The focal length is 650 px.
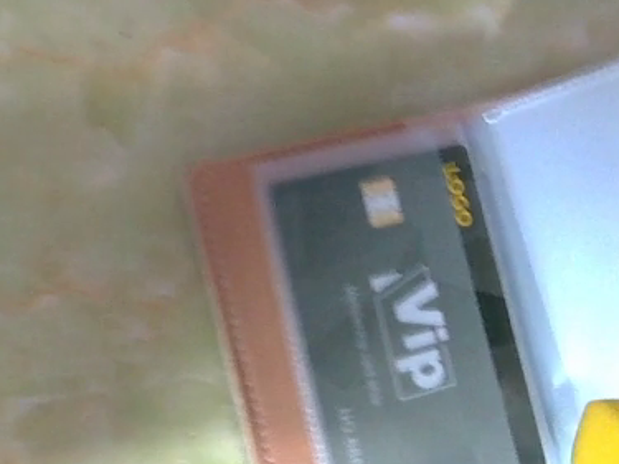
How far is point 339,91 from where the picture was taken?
0.171 meters

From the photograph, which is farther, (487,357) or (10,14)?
(487,357)

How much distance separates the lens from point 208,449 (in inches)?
6.12

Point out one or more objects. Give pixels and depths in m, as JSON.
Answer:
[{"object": "black card marked VIP", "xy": [410, 345], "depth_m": 0.163}]

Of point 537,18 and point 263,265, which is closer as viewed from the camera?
point 263,265

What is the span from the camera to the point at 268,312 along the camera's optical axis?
0.155 metres

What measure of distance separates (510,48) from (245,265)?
100 mm

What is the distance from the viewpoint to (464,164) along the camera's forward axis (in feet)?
0.558

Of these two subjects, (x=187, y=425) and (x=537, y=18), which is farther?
(x=537, y=18)

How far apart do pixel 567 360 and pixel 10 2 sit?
167 millimetres

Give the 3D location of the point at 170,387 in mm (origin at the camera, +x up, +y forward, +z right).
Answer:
(-37, 154, -33)

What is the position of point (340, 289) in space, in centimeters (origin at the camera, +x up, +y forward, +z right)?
(-1.4, 15.8, 0.7)

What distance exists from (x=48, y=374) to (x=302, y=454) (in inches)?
2.44

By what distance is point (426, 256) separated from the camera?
0.541ft

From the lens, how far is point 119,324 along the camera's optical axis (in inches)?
5.95

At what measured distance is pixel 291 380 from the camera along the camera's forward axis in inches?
6.14

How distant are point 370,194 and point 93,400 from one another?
0.269ft

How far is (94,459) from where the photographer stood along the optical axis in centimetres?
14.8
